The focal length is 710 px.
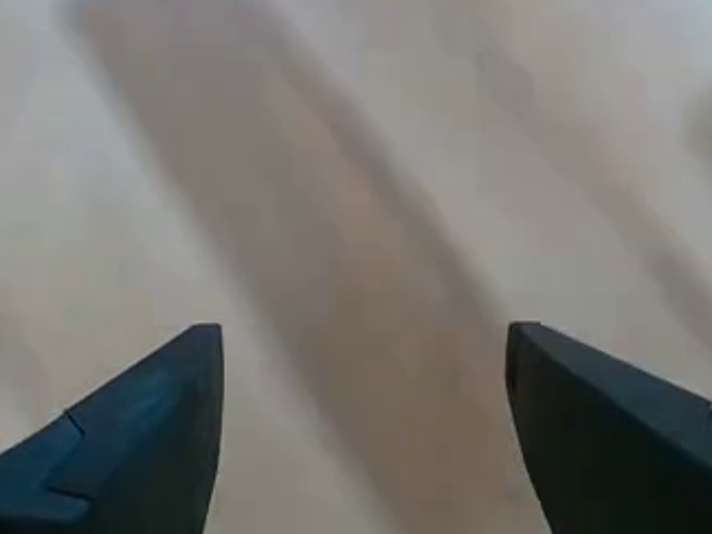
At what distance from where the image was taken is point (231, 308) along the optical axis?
15.2cm

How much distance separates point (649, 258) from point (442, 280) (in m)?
0.044

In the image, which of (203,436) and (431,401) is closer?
(203,436)

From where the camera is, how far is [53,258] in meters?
0.152

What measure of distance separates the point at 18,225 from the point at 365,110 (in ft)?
0.264

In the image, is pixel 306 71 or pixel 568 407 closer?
pixel 568 407

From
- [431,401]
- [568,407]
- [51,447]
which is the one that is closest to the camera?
[51,447]

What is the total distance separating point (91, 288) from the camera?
152 mm

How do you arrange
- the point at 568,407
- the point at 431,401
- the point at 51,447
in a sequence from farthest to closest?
1. the point at 431,401
2. the point at 568,407
3. the point at 51,447

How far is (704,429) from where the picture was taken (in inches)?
2.93

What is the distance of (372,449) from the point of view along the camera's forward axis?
151mm

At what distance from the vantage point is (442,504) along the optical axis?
15.1cm

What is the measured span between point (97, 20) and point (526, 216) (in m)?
0.105

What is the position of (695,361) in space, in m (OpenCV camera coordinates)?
(0.071, 0.020, 0.155)

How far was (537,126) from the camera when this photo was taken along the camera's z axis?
6.19 inches

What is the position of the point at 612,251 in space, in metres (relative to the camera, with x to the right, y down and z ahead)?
(0.054, -0.003, 0.156)

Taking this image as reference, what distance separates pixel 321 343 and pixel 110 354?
0.148 ft

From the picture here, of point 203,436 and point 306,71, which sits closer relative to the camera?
point 203,436

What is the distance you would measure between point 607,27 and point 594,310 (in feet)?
0.206

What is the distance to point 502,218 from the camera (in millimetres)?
156

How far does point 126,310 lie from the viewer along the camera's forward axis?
15.1cm

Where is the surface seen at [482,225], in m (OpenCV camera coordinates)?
(0.027, -0.009, 0.155)

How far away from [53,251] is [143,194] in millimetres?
23
